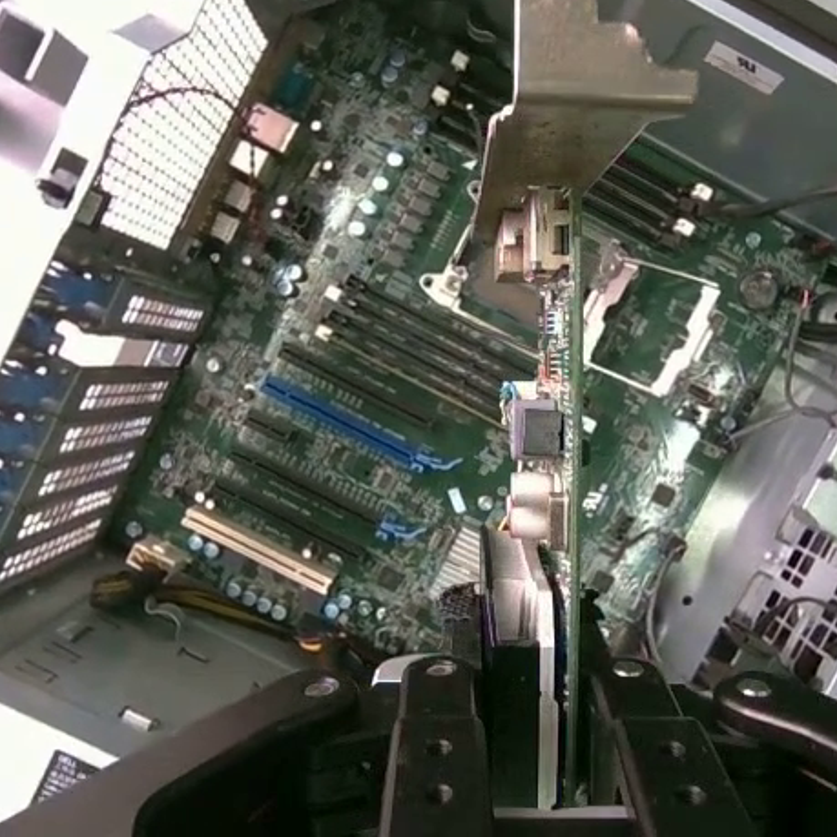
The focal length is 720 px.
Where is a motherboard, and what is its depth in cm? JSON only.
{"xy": [329, 464], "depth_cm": 39.0}
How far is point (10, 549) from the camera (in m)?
0.294
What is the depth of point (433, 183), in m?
0.381
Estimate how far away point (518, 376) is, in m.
0.389
